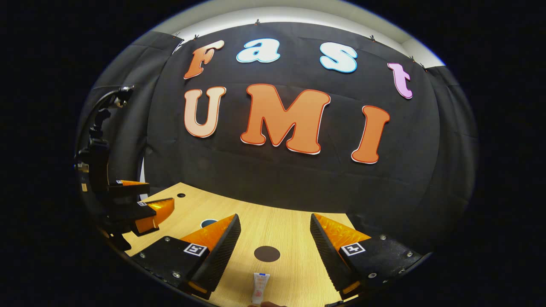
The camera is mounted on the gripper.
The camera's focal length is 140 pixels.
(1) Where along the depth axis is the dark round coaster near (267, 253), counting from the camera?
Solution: roughly 35.3cm
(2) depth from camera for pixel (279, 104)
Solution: roughly 56.9cm
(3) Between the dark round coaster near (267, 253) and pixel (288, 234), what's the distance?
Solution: roughly 14.9cm
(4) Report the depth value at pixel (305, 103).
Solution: roughly 54.8cm
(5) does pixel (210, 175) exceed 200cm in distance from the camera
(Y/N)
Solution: N
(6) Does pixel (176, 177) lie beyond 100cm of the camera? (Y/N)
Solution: N
